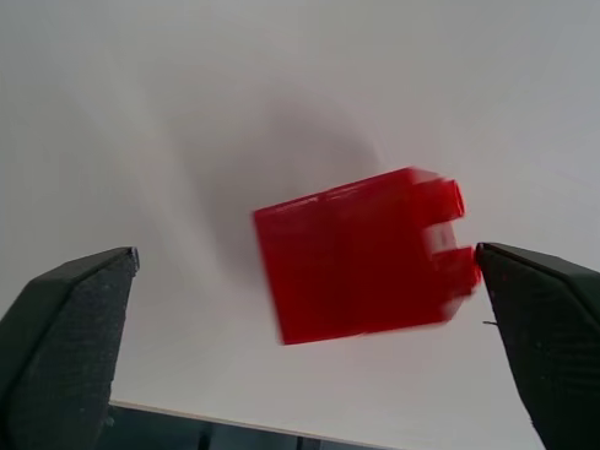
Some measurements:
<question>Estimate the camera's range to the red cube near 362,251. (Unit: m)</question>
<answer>0.104 meters</answer>
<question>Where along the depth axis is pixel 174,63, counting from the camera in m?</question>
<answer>0.143 meters</answer>
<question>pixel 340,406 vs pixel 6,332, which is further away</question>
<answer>pixel 340,406</answer>
